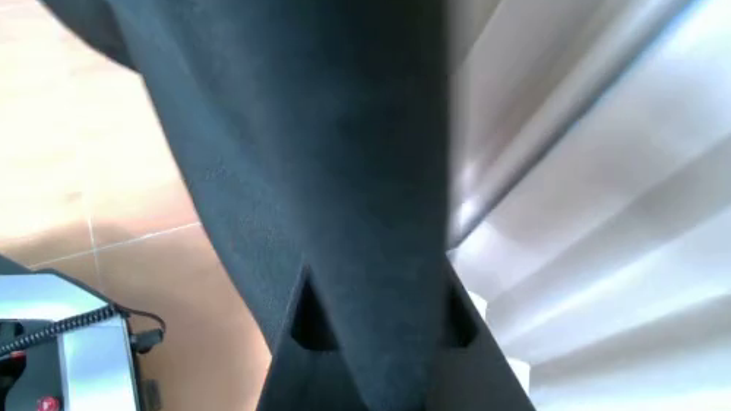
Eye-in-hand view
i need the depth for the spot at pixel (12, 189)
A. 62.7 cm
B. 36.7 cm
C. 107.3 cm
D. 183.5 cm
C
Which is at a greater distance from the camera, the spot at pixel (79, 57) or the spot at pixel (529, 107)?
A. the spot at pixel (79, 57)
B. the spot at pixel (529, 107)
A
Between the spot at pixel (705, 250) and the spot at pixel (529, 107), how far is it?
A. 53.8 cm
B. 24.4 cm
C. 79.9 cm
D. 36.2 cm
D
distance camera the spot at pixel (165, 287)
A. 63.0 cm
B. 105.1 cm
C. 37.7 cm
B
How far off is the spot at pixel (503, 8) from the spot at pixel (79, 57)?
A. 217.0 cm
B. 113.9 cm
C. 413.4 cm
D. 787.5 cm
B
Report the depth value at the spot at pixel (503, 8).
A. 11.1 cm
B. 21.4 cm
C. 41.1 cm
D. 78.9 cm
D
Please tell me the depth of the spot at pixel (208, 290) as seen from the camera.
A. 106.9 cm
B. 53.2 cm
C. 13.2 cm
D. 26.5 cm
A
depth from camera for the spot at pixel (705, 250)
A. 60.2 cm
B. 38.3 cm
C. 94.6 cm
A
